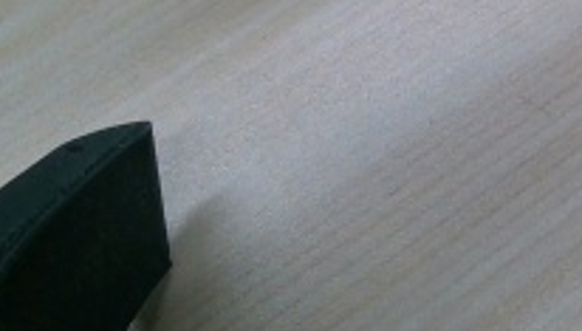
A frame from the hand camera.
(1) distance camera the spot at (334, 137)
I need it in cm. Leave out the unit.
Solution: 11.2
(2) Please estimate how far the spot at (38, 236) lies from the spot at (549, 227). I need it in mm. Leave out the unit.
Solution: 76
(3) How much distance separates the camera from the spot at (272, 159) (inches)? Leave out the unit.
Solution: 4.4
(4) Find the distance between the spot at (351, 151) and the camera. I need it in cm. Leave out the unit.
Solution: 11.1
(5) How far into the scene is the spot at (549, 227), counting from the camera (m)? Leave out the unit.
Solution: 0.099
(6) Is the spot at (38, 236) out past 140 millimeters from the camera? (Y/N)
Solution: N
